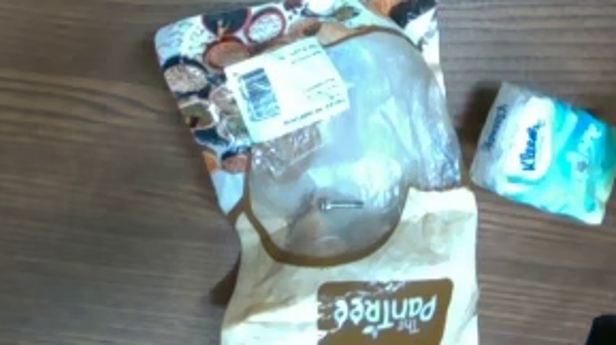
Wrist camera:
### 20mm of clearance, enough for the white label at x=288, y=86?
no

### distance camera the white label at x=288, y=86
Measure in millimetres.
317

